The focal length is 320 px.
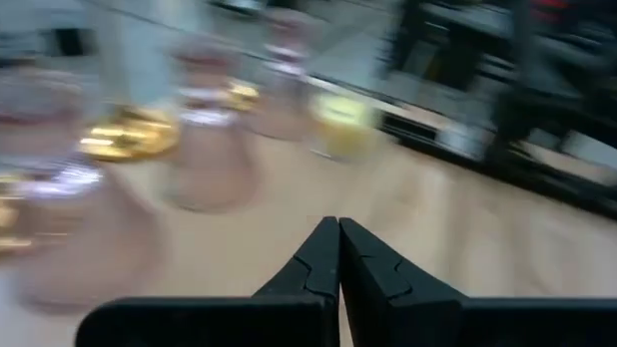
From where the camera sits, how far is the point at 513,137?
1.636ft

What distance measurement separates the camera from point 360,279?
0.244ft

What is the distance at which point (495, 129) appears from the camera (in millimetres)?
501

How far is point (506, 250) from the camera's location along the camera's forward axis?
396mm

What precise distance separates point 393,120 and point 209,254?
1.347 feet

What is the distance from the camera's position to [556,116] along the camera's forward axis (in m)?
0.476

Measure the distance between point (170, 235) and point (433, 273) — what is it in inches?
11.43

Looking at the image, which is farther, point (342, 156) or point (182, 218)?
point (342, 156)

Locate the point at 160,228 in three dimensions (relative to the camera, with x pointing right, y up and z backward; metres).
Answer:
(-0.163, -0.061, -0.353)

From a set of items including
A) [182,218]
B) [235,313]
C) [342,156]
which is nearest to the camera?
[235,313]

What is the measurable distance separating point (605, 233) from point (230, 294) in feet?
1.665

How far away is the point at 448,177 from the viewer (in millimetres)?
499

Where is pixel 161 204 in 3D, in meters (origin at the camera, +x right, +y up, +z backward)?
(-0.174, -0.037, -0.380)

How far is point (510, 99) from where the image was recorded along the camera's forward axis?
1.541ft

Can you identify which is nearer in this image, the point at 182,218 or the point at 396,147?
the point at 182,218

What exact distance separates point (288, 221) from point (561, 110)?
1.417ft

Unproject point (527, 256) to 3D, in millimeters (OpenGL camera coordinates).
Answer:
(268, -102, -391)

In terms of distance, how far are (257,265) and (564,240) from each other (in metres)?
0.402

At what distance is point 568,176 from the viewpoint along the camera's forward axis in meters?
0.509

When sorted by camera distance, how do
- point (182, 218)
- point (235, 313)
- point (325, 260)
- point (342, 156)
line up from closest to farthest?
point (235, 313) → point (325, 260) → point (182, 218) → point (342, 156)

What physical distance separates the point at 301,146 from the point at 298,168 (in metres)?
0.056

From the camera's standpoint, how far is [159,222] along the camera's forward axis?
1.178ft

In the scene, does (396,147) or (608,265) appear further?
(396,147)
